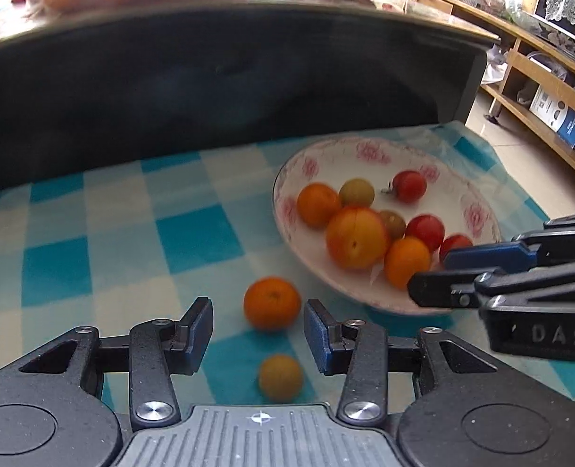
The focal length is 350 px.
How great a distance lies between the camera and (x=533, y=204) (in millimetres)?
292

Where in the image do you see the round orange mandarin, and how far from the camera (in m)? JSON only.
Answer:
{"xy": [272, 303], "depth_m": 0.189}

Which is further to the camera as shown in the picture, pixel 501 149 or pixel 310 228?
pixel 501 149

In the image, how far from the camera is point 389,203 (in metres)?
0.280

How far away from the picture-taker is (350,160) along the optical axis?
0.297m

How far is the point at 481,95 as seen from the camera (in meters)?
1.228

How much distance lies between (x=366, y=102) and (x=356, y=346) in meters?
0.297

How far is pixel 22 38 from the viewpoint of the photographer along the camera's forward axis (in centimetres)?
16.1

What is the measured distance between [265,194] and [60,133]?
0.183m

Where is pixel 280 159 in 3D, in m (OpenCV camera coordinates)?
(-0.006, -0.067, 0.313)

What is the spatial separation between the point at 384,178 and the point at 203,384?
0.221 metres

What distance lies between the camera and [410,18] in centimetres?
26.0

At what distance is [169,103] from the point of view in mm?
261

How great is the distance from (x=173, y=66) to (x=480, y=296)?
252mm

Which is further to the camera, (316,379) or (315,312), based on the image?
(316,379)

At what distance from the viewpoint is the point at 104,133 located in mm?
256

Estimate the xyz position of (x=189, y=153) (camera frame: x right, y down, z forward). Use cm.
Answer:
(-8.8, -7.3, 30.4)

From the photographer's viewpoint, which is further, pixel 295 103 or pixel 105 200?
pixel 295 103
